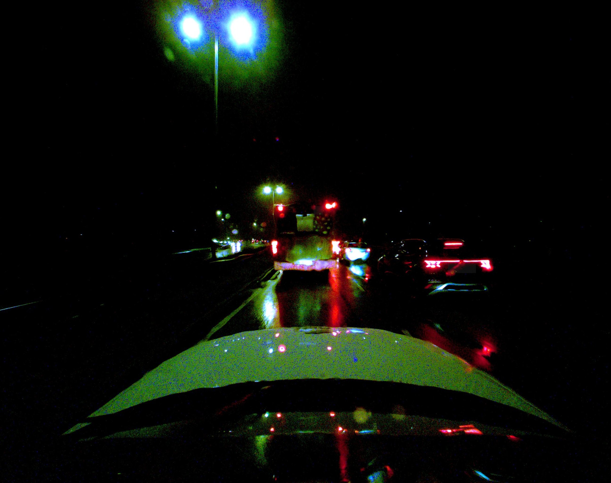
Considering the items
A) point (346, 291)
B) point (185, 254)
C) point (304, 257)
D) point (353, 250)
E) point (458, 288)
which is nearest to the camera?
point (458, 288)

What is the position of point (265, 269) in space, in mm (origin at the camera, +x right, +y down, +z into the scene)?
(-2278, 1497, 11747)

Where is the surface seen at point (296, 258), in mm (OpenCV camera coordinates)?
(-506, 689, 8862)

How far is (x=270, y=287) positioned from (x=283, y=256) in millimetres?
1580

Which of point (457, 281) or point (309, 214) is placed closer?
point (457, 281)

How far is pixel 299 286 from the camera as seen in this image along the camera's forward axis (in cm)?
802

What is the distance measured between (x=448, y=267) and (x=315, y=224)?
4896mm

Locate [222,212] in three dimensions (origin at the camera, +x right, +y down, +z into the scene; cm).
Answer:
(-2639, -826, 6899)

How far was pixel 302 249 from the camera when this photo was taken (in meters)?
8.88

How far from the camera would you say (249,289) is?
24.4 ft

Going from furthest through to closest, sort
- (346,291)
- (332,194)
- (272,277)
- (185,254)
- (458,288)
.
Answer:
(332,194) → (185,254) → (272,277) → (346,291) → (458,288)

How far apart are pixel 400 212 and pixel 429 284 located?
3991 centimetres

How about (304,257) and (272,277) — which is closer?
(304,257)

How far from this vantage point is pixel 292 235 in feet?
29.1

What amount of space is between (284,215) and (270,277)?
2714 millimetres

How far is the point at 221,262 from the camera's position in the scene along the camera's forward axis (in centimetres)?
971

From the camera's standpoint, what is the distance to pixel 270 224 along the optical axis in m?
8.81

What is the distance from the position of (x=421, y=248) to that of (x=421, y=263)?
48 cm

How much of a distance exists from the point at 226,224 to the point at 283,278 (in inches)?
2355

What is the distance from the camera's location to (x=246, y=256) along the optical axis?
1424cm

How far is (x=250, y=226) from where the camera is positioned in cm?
6622

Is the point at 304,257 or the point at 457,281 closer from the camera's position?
the point at 457,281

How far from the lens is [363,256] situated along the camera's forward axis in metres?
15.3
